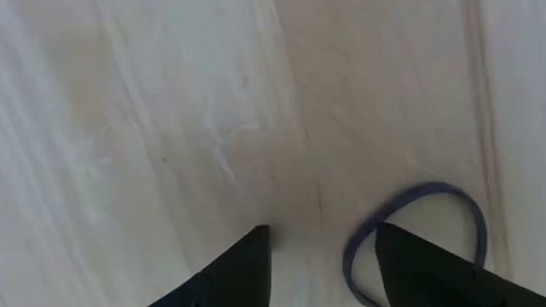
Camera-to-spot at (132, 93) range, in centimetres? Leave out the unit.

9.6

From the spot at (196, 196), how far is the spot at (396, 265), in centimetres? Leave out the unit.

5.7

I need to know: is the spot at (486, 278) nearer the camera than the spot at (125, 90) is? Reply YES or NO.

YES

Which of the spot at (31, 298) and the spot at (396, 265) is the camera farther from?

spot at (31, 298)

